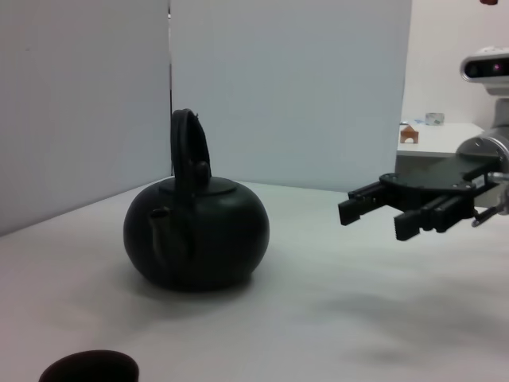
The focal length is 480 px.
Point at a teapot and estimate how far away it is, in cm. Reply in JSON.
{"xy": [196, 232], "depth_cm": 38.9}
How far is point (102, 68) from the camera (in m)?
0.695
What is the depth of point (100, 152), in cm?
71.0
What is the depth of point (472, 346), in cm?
34.9
